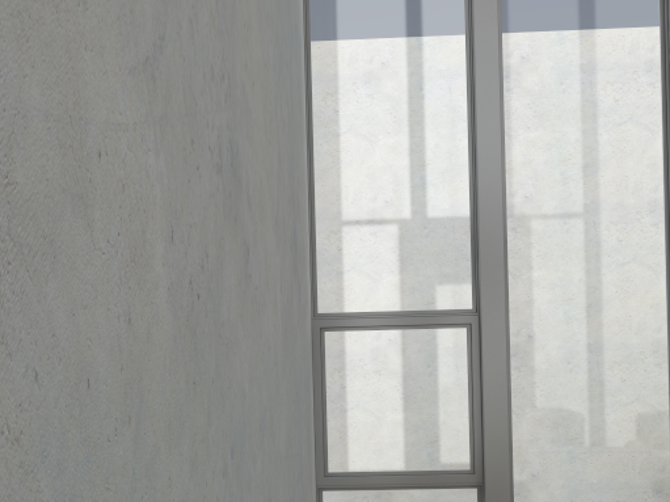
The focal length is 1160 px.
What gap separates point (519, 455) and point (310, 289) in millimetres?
1280

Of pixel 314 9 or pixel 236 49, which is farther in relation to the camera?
pixel 314 9

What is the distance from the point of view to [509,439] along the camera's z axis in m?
5.53

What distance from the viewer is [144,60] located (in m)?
1.43

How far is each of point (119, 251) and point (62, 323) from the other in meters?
0.26

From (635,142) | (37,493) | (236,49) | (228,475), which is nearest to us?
(37,493)

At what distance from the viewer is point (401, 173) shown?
18.5 feet

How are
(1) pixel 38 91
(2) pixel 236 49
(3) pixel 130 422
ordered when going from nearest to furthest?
(1) pixel 38 91 → (3) pixel 130 422 → (2) pixel 236 49

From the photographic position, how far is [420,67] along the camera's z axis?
5.67m

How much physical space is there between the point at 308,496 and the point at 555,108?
87.0 inches

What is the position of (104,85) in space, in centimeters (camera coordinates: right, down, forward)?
(-24, -17, 120)

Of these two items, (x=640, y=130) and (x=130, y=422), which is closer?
(x=130, y=422)

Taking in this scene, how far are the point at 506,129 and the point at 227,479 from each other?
3815 mm

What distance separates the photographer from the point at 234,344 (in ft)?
7.48

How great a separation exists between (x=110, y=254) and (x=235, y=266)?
116cm

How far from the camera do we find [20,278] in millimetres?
875

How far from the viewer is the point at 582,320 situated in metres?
5.57

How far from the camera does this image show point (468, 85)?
18.5 feet

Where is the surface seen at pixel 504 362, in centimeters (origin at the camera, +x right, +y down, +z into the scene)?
(79, 52, 545)

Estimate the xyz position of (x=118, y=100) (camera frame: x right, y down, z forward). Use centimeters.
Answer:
(-23, -16, 127)

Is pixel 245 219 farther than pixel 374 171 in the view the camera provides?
No

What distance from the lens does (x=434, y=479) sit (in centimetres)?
550

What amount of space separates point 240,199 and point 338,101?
127 inches
